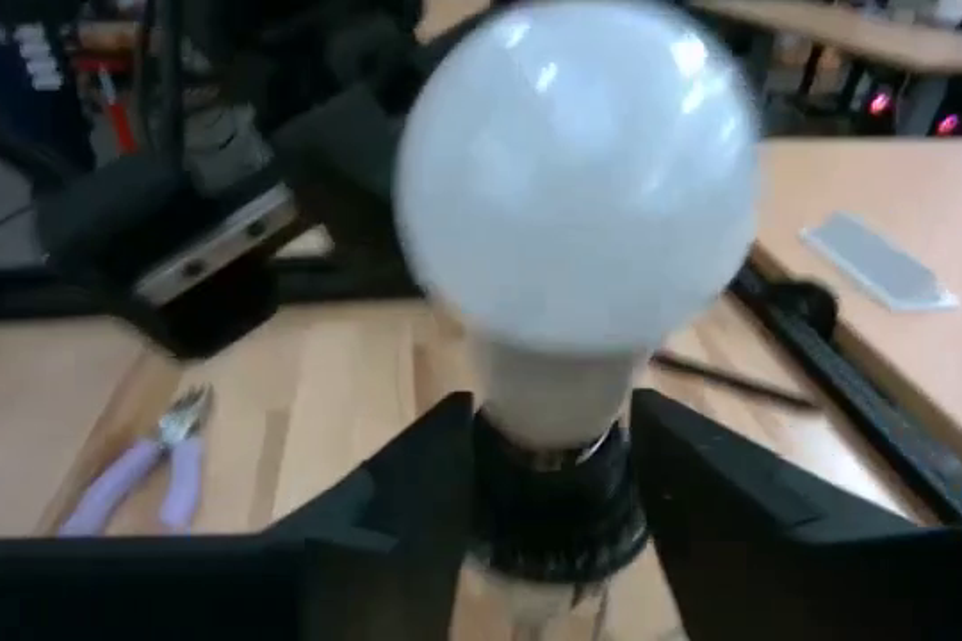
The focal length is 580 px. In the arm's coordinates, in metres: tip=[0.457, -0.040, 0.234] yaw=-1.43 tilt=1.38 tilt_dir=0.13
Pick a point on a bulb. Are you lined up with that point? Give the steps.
Bulb: at (576, 162)
Where the gripper would land, going straight down: (570, 414)
Gap right in the image: about -0.006 m
Gap up in the image: about -0.012 m (as if seen from straight overhead; perspective puts the point's pixel above the landing spot)
Image right, in the arm's axes = (cos(yaw), sin(yaw)) = (cos(-1.43), sin(-1.43)) = (0.140, -0.990)
Image up, in the arm's axes = (-sin(yaw), cos(yaw)) = (0.990, 0.140)
Move = gap right * image right + gap up * image up = -0.006 * (0.140, -0.990) + (-0.012) * (0.990, 0.140) = (-0.013, 0.004) m
New position = tip + move = (0.457, -0.040) + (-0.013, 0.004) = (0.444, -0.036) m
Length of the move = sqrt((-0.013)^2 + 0.004^2) = 0.014 m
Lined up (within 0.02 m)? 0.014 < 0.02, so yes
